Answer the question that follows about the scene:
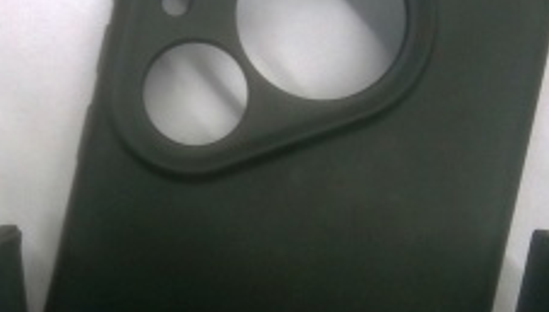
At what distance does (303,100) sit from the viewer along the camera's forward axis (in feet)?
0.306

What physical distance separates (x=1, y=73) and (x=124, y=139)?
3.2 centimetres

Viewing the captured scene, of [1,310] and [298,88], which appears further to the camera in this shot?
[298,88]

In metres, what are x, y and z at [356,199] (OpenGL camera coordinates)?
(0.014, -0.008, -0.093)

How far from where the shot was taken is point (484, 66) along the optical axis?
0.323 feet

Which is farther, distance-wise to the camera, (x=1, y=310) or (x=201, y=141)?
(x=201, y=141)

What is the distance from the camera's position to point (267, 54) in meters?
0.105

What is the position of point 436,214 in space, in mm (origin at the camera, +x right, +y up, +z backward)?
(28, -10, -94)

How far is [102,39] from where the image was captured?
101mm

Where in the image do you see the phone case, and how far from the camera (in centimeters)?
[286,257], 9.1 centimeters

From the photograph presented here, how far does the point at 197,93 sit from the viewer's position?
0.102 metres

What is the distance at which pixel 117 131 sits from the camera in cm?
8.8

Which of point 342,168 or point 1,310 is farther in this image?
point 342,168

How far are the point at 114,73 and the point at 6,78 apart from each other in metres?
0.026

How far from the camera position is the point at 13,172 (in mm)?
96

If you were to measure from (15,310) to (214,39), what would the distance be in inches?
2.20

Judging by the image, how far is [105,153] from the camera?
89 millimetres
